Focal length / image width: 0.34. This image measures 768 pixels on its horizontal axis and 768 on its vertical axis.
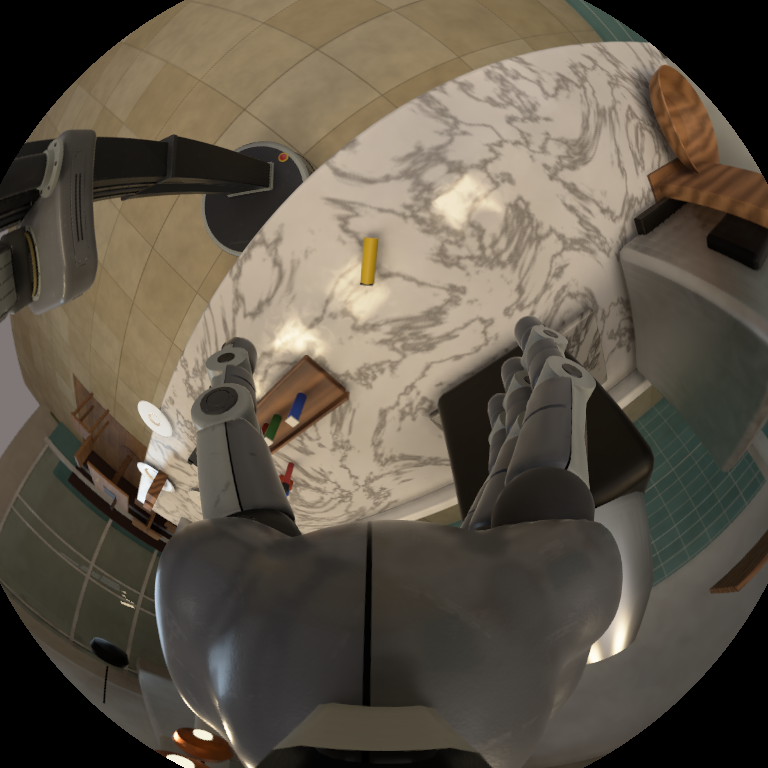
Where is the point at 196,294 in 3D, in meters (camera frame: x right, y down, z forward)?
(-1.273, -0.608, 1.381)

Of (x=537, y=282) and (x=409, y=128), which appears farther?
(x=537, y=282)

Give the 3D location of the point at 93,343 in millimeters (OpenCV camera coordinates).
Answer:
(-3122, -435, 1509)

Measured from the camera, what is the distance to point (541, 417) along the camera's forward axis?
2.52 inches

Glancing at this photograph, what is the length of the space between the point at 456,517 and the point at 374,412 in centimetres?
315.8

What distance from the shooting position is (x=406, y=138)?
12.00 inches

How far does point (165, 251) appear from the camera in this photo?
1169 mm

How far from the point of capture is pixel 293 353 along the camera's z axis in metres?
0.559

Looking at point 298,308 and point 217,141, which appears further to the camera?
point 217,141

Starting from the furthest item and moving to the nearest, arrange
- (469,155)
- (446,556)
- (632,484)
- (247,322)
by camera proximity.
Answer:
(247,322), (469,155), (632,484), (446,556)

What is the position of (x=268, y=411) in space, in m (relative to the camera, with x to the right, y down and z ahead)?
(-0.302, 0.072, 0.635)

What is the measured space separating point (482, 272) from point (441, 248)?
95 mm

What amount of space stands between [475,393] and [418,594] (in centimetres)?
53.5

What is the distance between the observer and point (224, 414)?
0.290ft

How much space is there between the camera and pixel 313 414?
639mm

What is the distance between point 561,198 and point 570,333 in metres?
0.305

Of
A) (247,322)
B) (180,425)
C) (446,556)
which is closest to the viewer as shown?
(446,556)

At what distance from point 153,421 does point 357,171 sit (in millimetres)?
1031

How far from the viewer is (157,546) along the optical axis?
10.551 ft

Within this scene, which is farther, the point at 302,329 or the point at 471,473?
the point at 302,329

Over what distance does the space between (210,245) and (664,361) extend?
2.116 meters

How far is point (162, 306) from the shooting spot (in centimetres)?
140.0

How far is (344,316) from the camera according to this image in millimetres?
510
